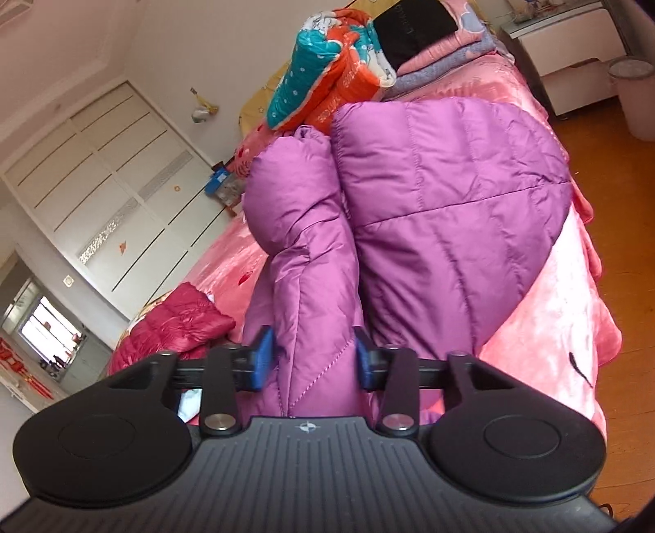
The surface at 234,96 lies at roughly 191.4 cm from the camera.
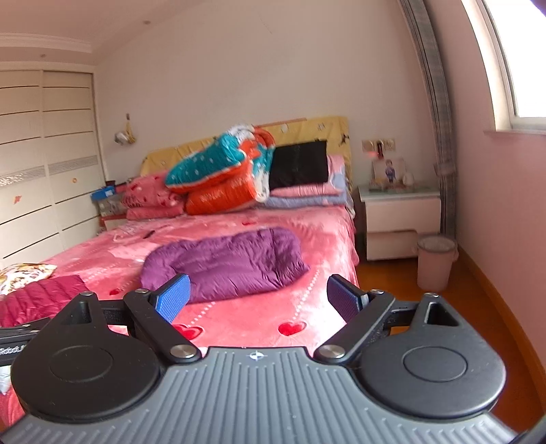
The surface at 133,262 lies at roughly 93.4 cm from the camera.
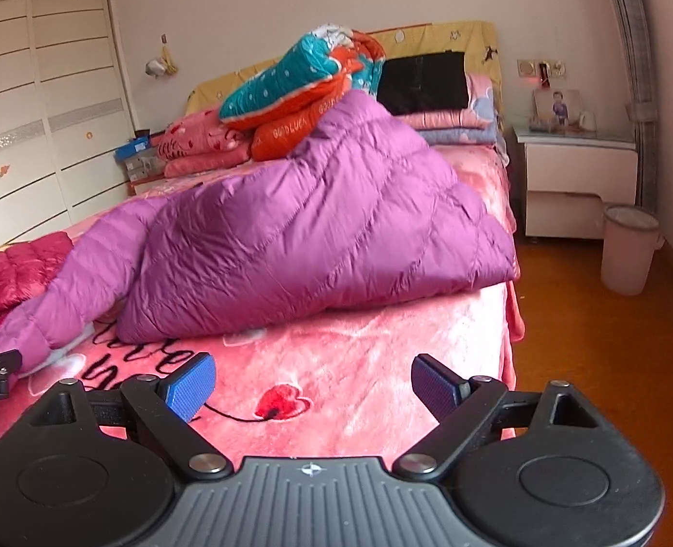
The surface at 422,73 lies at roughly 115.6 cm from the camera.
